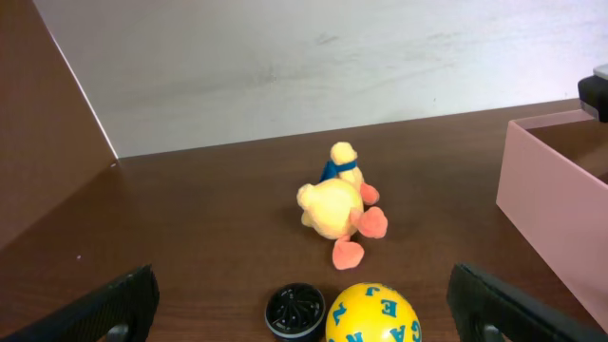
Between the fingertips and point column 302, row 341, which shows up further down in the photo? point column 302, row 341
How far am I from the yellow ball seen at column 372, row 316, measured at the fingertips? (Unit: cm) 13.8
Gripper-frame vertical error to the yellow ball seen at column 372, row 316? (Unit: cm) down 10.7
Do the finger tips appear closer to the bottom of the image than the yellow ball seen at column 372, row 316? no
